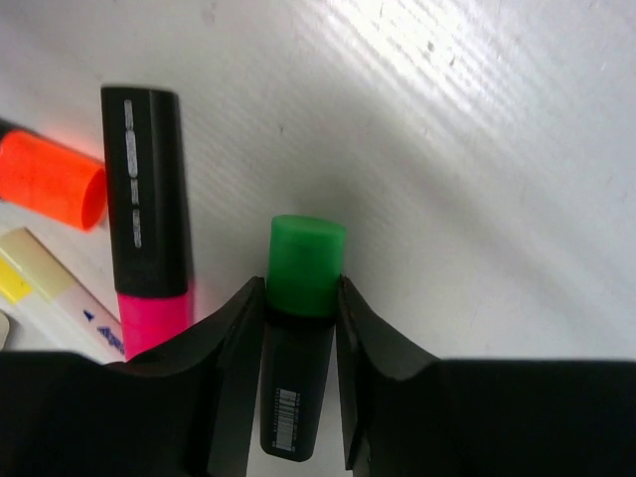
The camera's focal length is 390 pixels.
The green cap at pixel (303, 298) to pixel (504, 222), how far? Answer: Approx. 7.5 cm
